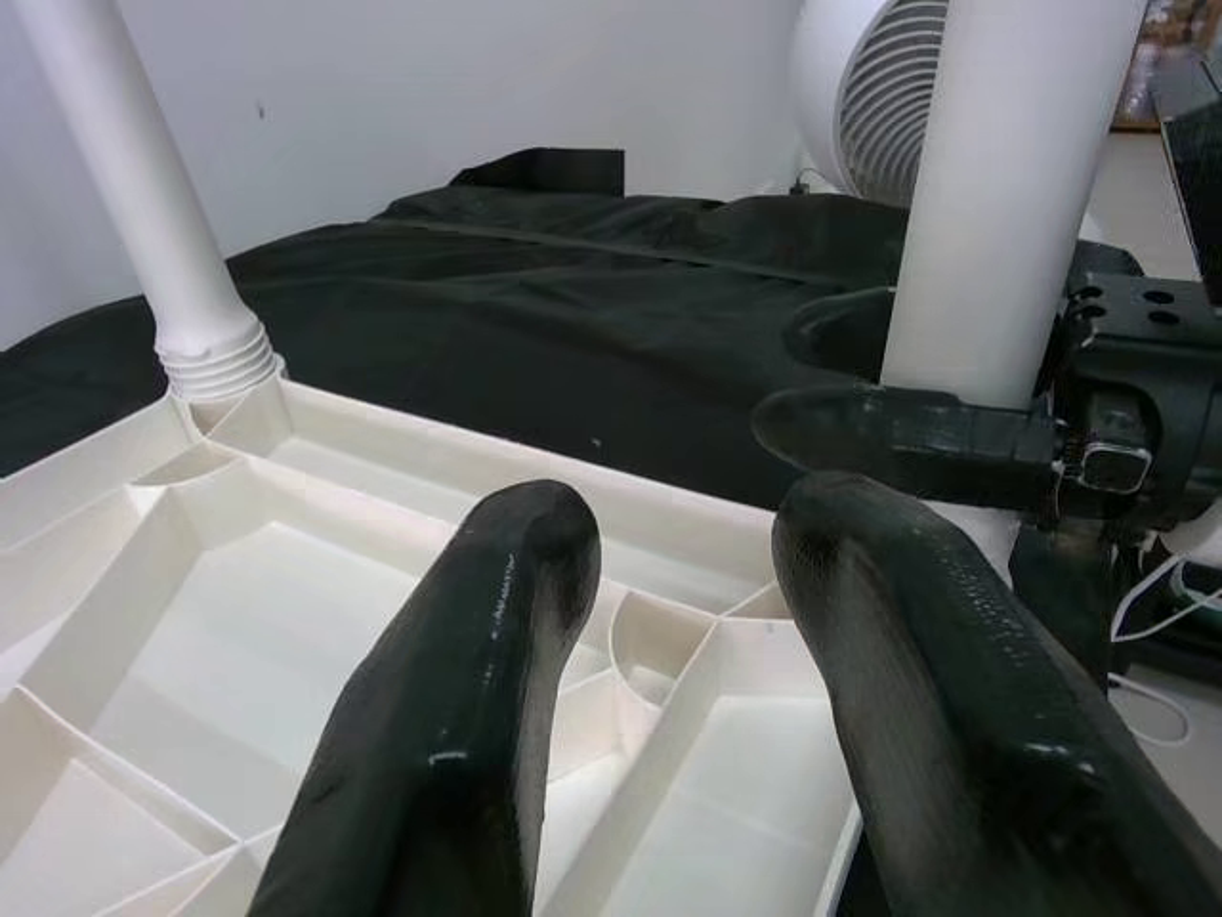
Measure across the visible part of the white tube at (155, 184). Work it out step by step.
Actual size ≈ 3.3 cm
Edges: (108, 205), (185, 172)
Size in the image = √((185 - 108)² + (205 - 172)²) = 84 px
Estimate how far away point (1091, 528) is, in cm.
18.7
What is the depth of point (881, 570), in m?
0.071
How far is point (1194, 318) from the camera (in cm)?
17.9
